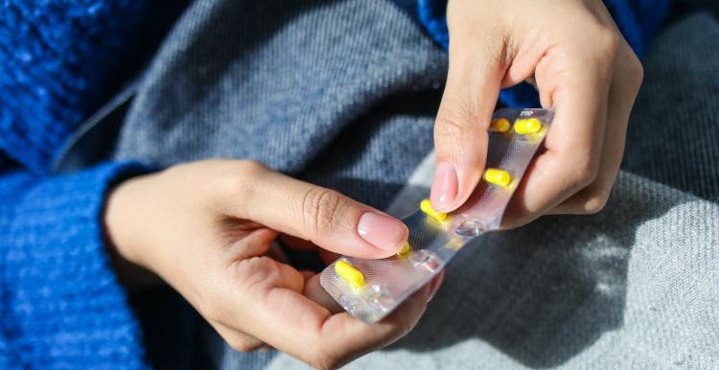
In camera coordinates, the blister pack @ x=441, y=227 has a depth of 27 cm.
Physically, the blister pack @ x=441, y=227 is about 9 cm in length.
